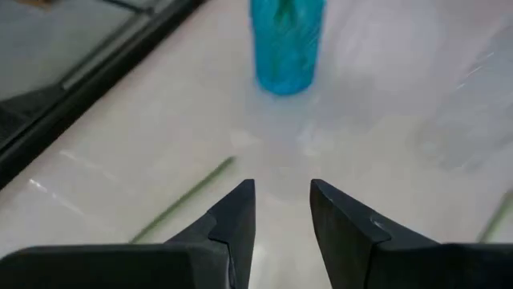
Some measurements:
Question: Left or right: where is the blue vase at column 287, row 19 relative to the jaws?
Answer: Right, judging by the image.

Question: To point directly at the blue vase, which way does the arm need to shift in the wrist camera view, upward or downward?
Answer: The gripper should go up.

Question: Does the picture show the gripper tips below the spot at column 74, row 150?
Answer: Yes.

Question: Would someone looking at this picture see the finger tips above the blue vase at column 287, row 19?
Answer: No.

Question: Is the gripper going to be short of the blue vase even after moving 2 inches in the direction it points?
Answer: yes

